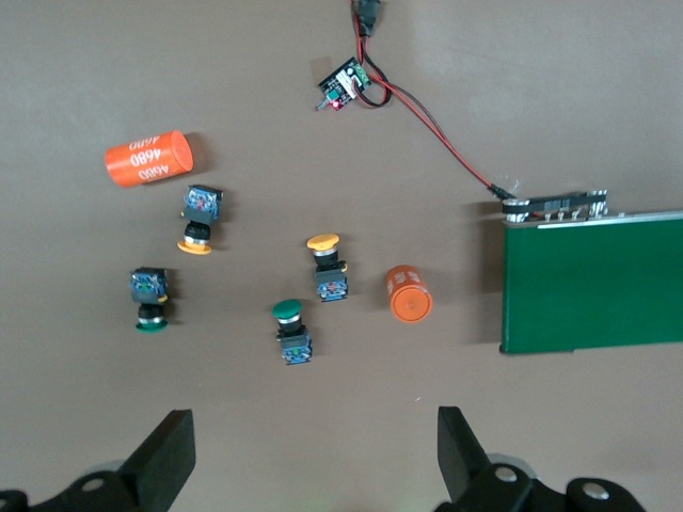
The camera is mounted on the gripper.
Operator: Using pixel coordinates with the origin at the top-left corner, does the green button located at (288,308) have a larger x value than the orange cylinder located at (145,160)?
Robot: yes
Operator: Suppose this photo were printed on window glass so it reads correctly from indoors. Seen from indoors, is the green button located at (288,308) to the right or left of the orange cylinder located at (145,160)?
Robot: right
